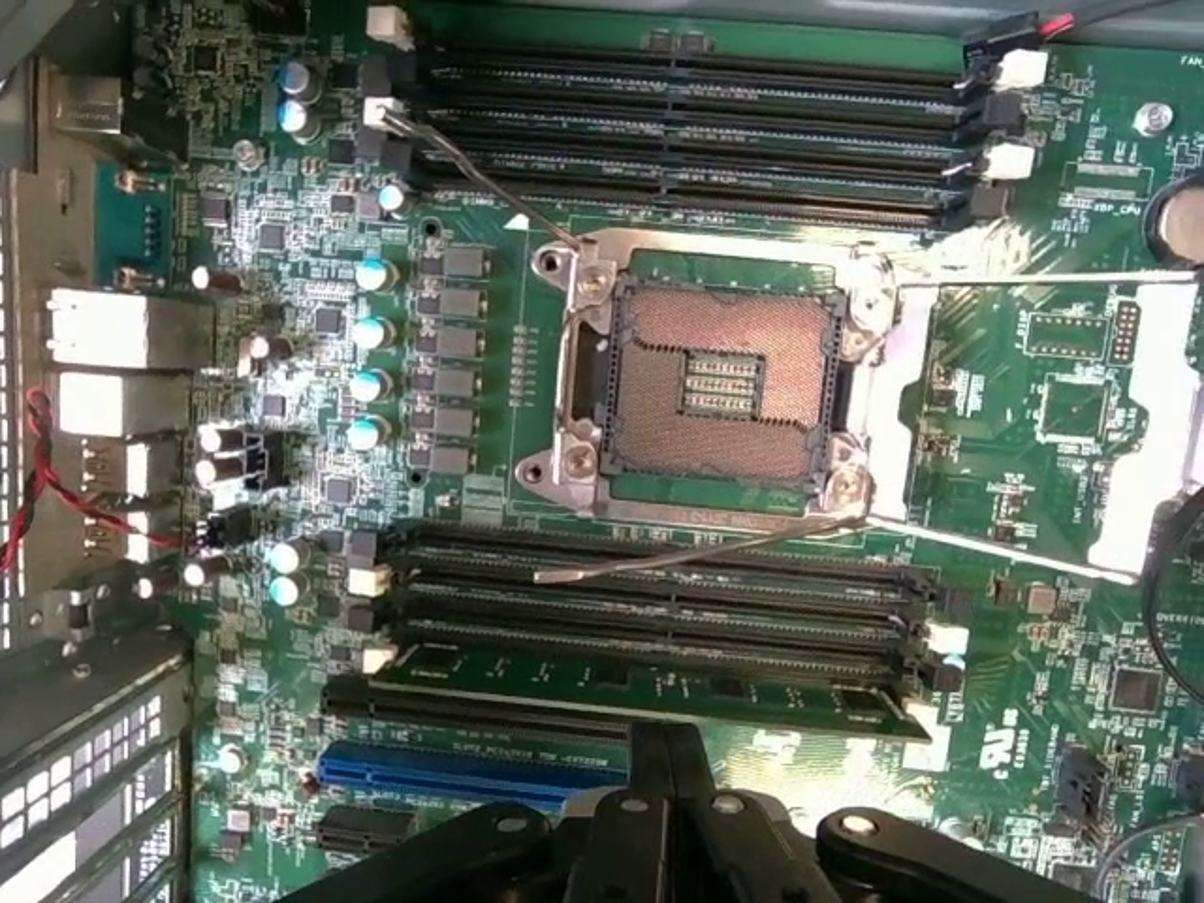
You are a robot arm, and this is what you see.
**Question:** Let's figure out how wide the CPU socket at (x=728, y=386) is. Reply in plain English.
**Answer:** Maybe 86 millimetres.

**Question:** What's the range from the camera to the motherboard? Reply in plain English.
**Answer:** Roughly 192 millimetres from the viewpoint.

